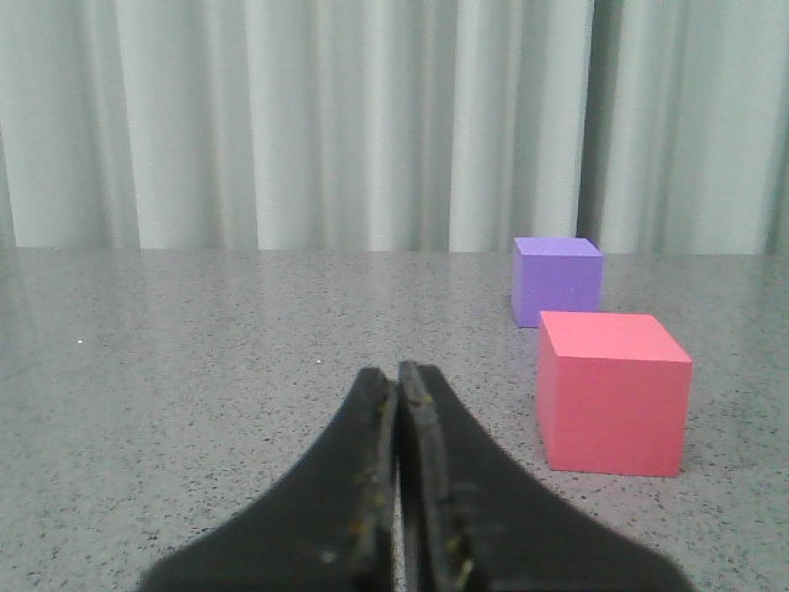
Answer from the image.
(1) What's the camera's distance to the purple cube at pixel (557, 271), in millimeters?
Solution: From where the picture was taken, the purple cube at pixel (557, 271) is about 468mm away.
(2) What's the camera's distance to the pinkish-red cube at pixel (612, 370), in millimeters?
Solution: From where the picture was taken, the pinkish-red cube at pixel (612, 370) is about 281mm away.
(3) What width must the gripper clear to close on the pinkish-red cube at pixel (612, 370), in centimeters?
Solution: The width of the pinkish-red cube at pixel (612, 370) is 7.5cm.
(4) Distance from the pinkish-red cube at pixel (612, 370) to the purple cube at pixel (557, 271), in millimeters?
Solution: The 3D distance between the purple cube at pixel (557, 271) and the pinkish-red cube at pixel (612, 370) comes to 194mm.
